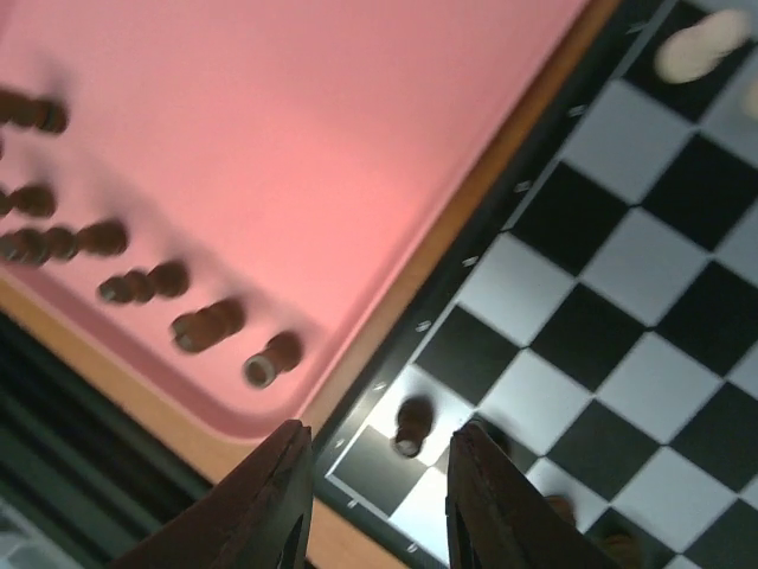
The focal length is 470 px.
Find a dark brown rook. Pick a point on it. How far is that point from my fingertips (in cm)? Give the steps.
Where the fingertips would meet: pixel (384, 448), depth ~ 9.5 cm
Dark brown rook: pixel (280, 356), depth ~ 19.6 cm
Forward = object depth - fingertip depth = 19.6 - 9.5 = 10.1 cm
Right of the fingertips ~ -4.3 cm
Down from the fingertips ~ -0.3 cm
Total distance = sqrt(forward**2 + right**2 + down**2) = sqrt(10.1**2 + (-4.3)**2 + (-0.3)**2) = 11.0 cm
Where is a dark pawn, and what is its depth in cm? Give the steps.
Position in the image: (167, 281)
Opposite edges: (140, 269), (147, 301)
Apparent span = sqrt((147 - 140)**2 + (301 - 269)**2) = 33 px
Actual span ~ 1.4 cm
Depth = focal length * actual span / apparent span = 470 * 1.4 / 33 = 19.9 cm
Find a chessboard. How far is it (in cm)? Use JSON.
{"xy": [585, 323], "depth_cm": 17.3}
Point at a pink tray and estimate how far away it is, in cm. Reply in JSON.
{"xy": [282, 145], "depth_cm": 19.9}
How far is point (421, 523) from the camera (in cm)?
19.6
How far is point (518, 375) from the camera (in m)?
0.180
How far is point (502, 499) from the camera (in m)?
0.063
